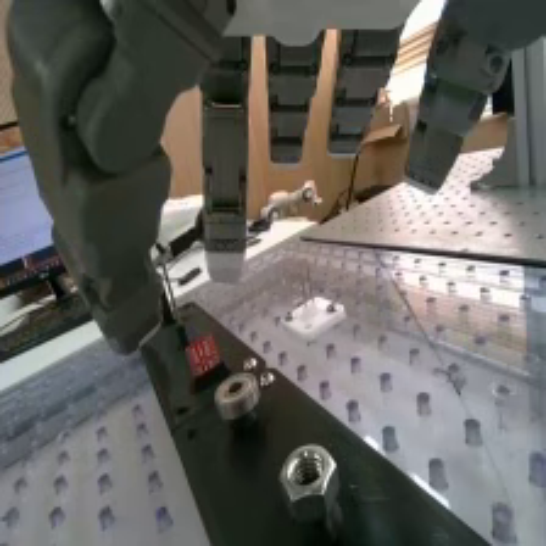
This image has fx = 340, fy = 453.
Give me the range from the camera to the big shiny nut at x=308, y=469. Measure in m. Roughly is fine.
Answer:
Roughly 0.12 meters from the viewpoint.
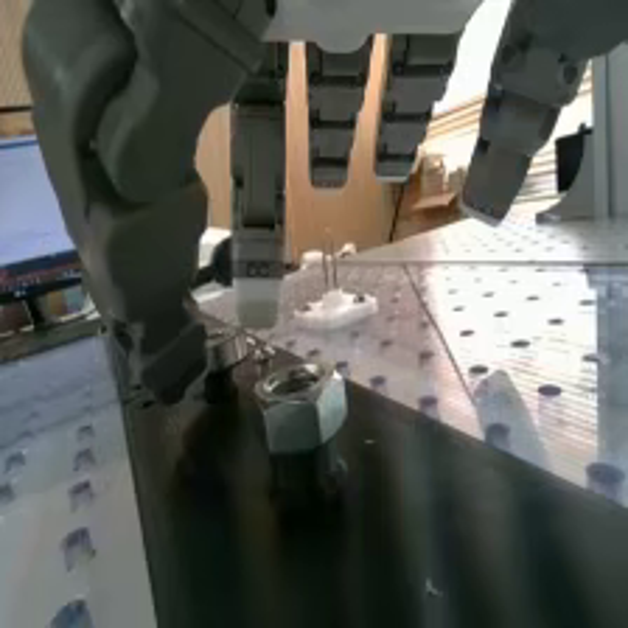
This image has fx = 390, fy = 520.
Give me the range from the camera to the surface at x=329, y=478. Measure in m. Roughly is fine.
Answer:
Roughly 0.08 meters from the viewpoint.
